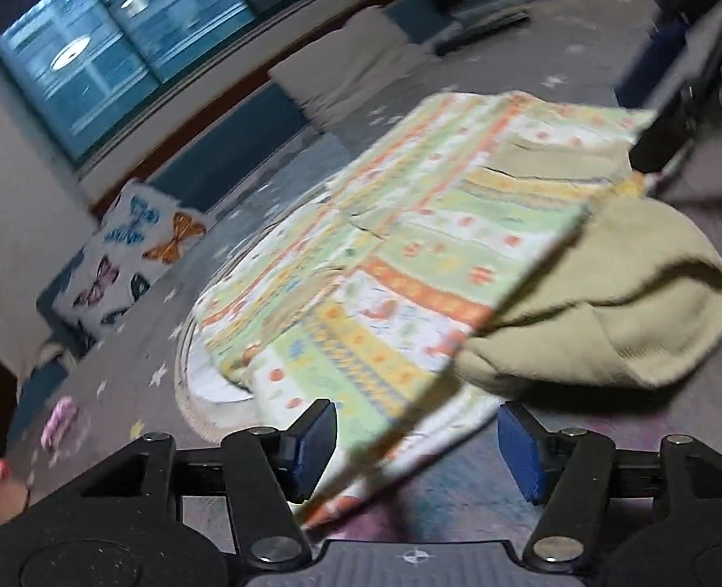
(1) what depth is the point at (22, 252) at
In cm, please.
Solution: Roughly 169.8 centimeters.
(2) How far away from the viewer does the point at (76, 236) sit? In cm, please.
Solution: Roughly 180.8 centimeters.
(3) How far from the point at (211, 272) is the point at (176, 324)? In cm, please.
Solution: Roughly 7.3 centimeters.
(4) Verify: the point at (176, 324) has smaller depth from the camera than the point at (291, 116).
Solution: Yes.
(5) How far away from the viewer does the point at (335, 454) sit? In cm, please.
Solution: Roughly 18.0 centimeters.
